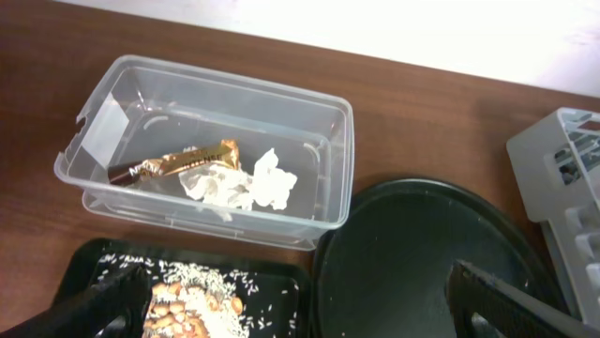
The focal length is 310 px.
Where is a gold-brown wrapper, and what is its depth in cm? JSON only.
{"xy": [221, 154], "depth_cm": 40.4}
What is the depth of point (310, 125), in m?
0.48
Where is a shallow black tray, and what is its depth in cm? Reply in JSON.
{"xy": [276, 277], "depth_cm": 39.3}
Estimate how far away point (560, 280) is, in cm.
43.9
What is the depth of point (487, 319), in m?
0.08
